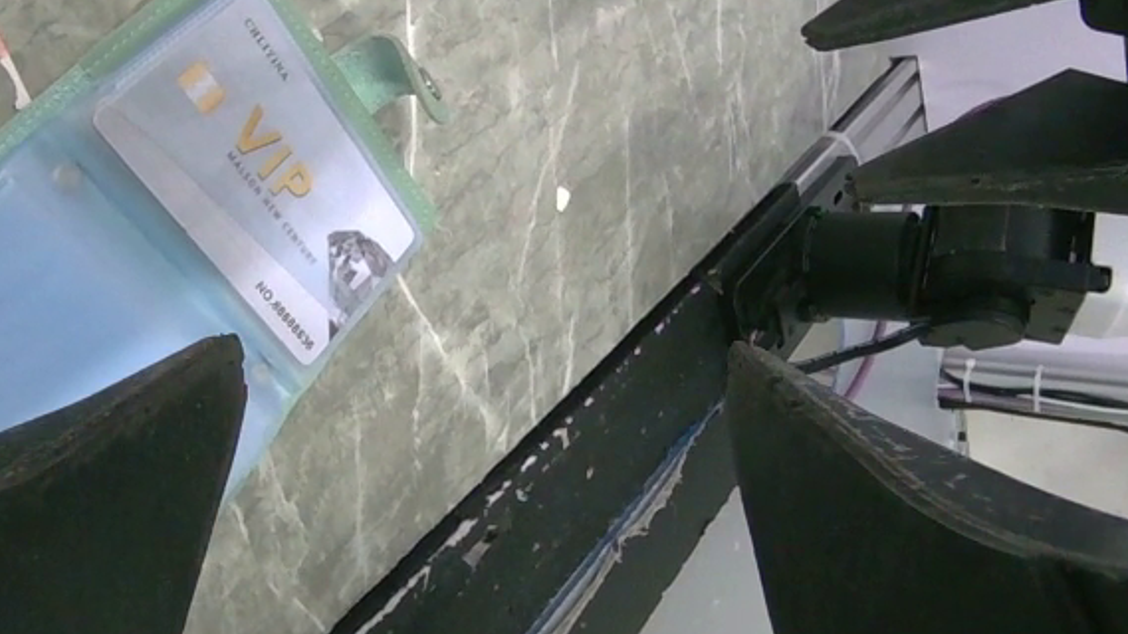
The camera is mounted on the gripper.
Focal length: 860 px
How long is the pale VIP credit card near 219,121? 8.8 cm
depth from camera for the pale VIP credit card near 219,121 21.3 cm
